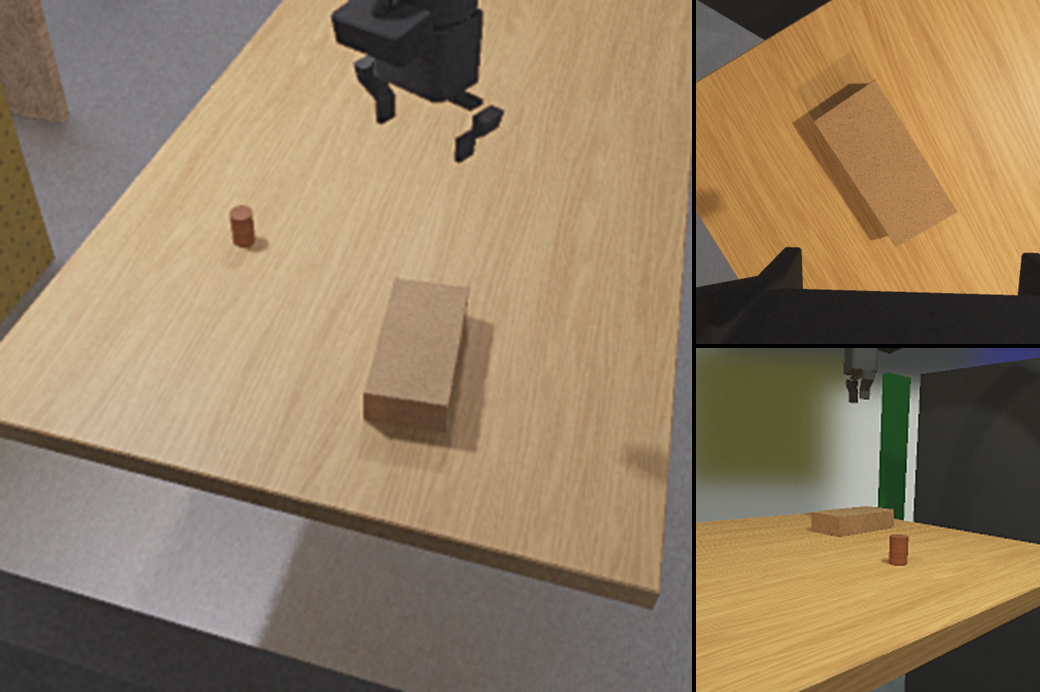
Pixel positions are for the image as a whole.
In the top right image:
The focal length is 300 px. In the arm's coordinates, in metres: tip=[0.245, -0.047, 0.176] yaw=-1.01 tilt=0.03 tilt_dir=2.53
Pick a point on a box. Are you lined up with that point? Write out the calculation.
Box: at (885, 164)
Where the gripper would land: (897, 169)
Offset right in the picture ≈ -0.013 m
Offset up in the picture ≈ 0.005 m
Picture right, in the arm's axes = (cos(yaw), sin(yaw)) = (cos(-1.01), sin(-1.01)) = (0.532, -0.847)
Picture up, in the arm's axes = (-sin(yaw), cos(yaw)) = (0.847, 0.532)
Move = offset right * picture right + offset up * picture up = -0.013 * (0.532, -0.847) + 0.005 * (0.847, 0.532) = (-0.003, 0.014) m
Target = tip + move = (0.245, -0.047) + (-0.003, 0.014) = (0.242, -0.033) m
Length of the move = sqrt((-0.003)^2 + 0.014^2) = 0.014 m
Lined up (within 0.02 m)? 0.014 < 0.02, so yes
